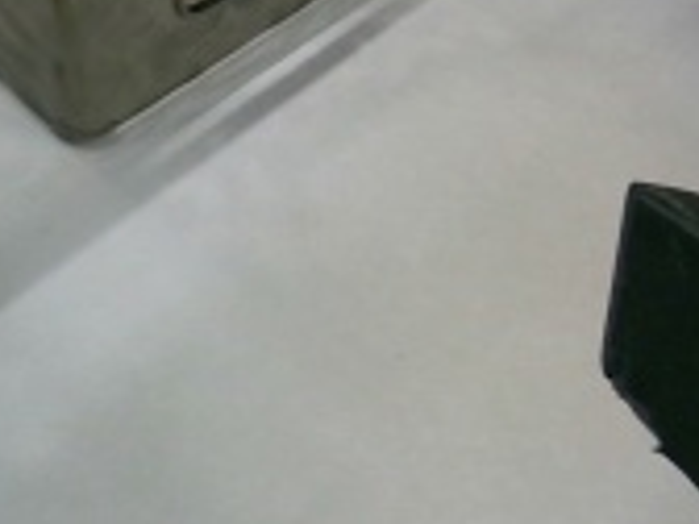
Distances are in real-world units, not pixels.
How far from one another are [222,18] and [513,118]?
0.097m

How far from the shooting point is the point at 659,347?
0.320 ft

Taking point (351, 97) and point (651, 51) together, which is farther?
point (651, 51)

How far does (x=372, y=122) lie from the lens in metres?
0.277

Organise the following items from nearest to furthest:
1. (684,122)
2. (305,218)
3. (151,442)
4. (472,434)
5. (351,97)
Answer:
(151,442) < (472,434) < (305,218) < (351,97) < (684,122)

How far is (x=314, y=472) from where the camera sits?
21.2 cm

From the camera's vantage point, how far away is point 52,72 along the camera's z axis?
0.228 m

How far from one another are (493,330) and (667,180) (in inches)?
3.34

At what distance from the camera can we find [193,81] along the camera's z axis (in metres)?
0.270

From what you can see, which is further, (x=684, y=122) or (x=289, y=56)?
(x=684, y=122)

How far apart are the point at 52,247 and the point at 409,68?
0.131m

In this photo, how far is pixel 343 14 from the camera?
0.301 meters

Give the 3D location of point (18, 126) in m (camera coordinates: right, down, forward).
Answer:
(-0.095, -0.038, 0.246)

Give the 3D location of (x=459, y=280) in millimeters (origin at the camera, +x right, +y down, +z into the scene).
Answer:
(28, 4, 251)

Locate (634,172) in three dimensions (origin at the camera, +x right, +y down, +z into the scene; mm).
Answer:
(84, -28, 288)

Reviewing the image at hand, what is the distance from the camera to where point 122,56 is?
0.753 feet

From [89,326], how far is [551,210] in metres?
0.136

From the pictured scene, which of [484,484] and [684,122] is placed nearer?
[484,484]

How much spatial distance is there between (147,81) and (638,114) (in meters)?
0.158

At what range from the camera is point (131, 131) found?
25.4 cm

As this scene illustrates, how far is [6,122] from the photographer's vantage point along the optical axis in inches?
9.68

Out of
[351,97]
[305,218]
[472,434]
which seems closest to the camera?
[472,434]

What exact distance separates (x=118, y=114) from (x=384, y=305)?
91 mm
